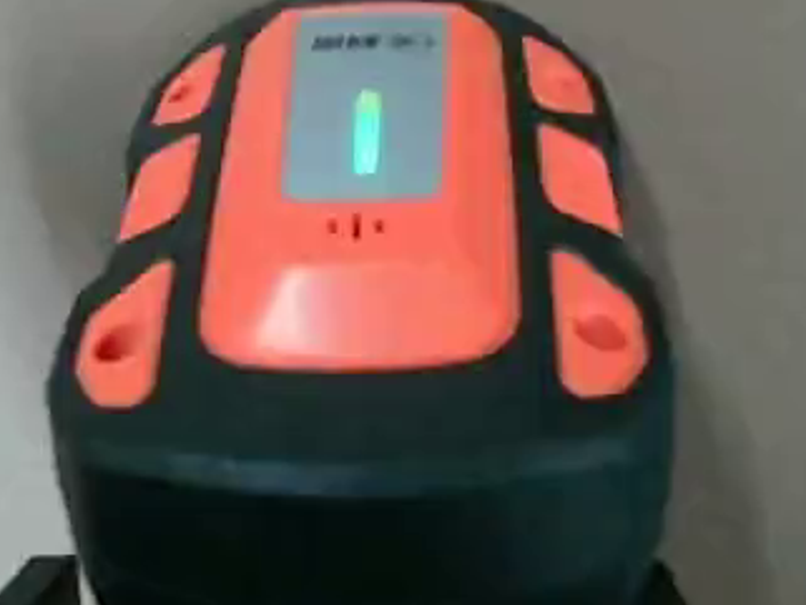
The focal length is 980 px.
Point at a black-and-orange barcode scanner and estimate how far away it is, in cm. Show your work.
Pixel: (360, 380)
Edges: (53, 420), (669, 420)
Span in the image = 669 − 53 = 616 px
True span ≈ 6.1 cm
Distance from the camera = focal length × true span / span in the image = 980 × 6.1 / 616 = 9.7 cm
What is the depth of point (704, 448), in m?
0.191
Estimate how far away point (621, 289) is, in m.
0.106
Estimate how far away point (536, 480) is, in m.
0.089
